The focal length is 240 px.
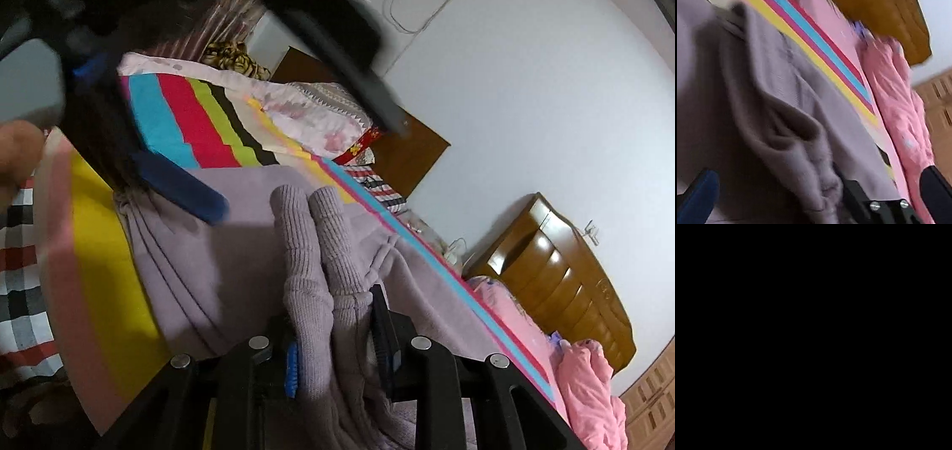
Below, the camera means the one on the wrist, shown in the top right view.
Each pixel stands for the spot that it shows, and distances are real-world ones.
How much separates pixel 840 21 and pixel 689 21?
1236 millimetres

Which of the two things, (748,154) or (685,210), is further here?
(748,154)

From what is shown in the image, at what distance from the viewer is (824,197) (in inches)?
5.89

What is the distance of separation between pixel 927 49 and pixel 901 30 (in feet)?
1.745

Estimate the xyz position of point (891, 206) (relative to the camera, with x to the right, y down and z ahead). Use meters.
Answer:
(0.058, 0.072, 0.169)

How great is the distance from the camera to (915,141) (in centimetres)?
125.1

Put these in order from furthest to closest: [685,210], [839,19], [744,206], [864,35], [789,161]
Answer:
[864,35] > [839,19] > [744,206] > [789,161] > [685,210]

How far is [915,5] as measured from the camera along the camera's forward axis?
71.06 inches

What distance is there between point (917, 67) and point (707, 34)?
2842mm

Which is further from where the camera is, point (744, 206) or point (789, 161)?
point (744, 206)

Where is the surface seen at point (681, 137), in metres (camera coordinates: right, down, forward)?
(-0.086, 0.017, 0.142)

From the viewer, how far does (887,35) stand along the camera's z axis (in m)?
1.982

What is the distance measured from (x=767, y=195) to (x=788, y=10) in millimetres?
337

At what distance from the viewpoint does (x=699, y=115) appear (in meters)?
0.160

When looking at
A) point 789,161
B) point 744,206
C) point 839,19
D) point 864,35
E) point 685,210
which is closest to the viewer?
point 685,210

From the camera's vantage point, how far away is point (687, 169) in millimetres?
136

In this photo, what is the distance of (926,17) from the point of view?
2.026m

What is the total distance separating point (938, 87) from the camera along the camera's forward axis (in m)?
2.790

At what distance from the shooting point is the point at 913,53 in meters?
2.267

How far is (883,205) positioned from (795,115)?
0.289 feet

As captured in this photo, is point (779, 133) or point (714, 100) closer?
point (779, 133)

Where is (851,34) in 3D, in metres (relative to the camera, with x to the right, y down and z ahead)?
(0.229, -0.477, 1.447)

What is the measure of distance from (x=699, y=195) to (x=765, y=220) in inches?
3.53
